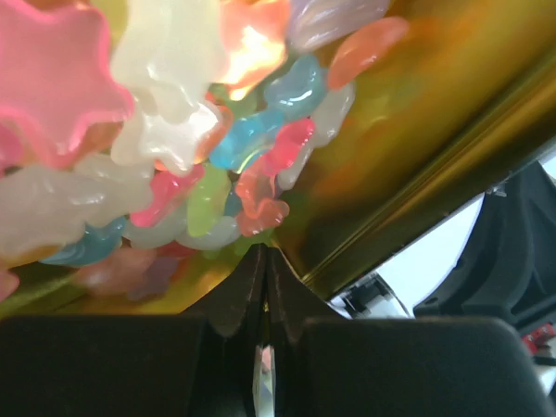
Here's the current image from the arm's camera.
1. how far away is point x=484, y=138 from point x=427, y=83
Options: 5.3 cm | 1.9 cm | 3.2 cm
1.9 cm
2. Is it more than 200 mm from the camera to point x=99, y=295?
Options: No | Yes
No
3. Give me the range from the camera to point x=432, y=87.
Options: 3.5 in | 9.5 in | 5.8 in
3.5 in
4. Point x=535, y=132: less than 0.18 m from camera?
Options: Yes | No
Yes
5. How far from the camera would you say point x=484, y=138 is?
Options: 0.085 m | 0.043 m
0.085 m
